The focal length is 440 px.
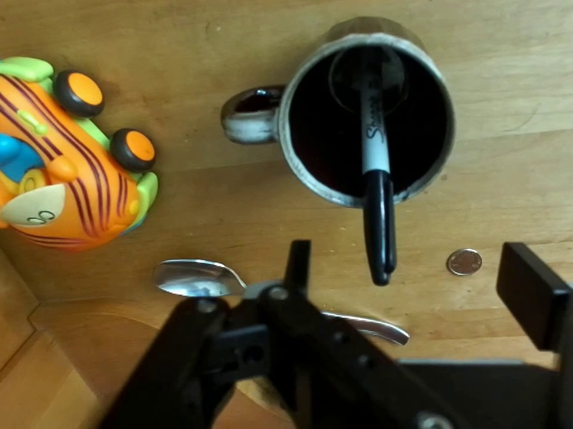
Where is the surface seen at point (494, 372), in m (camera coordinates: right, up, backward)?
(0.044, -0.034, -0.089)

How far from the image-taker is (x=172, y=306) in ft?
1.243

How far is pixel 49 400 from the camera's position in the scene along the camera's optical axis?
1.278 feet

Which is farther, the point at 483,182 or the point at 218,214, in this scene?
the point at 218,214

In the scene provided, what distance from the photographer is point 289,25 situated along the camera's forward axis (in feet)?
0.802

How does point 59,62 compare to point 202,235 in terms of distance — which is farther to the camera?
point 202,235

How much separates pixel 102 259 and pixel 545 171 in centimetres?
33.0

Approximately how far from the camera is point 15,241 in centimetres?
36.6

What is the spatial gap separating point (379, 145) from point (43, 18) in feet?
0.692

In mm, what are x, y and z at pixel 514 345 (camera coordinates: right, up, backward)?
(187, -108, -346)

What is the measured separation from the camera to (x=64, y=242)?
284mm

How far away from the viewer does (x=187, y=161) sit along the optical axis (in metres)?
0.302

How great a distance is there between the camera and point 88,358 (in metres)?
0.406

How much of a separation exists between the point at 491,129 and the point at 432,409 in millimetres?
227

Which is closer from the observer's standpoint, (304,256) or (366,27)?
(304,256)

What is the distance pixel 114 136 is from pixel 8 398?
0.758 ft

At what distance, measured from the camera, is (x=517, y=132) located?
0.833 feet
